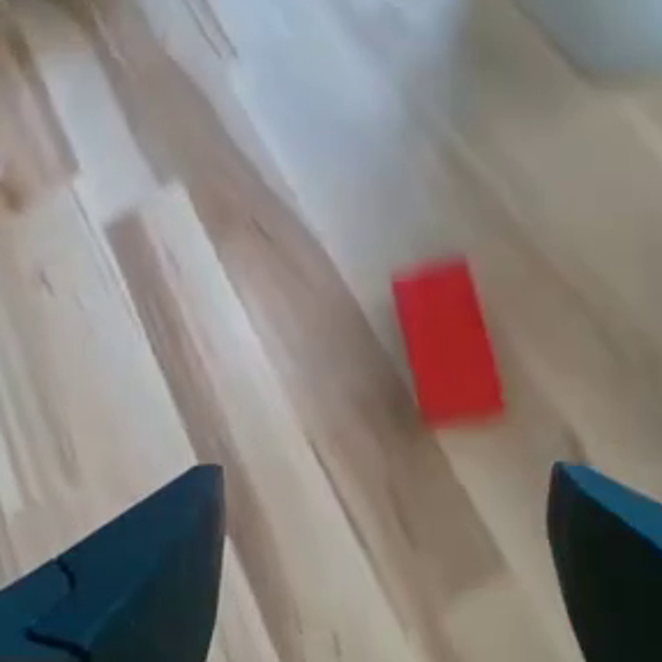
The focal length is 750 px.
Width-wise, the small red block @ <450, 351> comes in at 2.9 centimeters.
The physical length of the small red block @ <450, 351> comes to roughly 6.3 centimeters.
